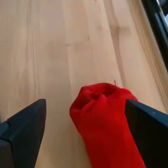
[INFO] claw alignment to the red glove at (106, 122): 2.4 cm to the right, 4.9 cm down
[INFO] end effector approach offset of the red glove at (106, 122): 4.8 cm
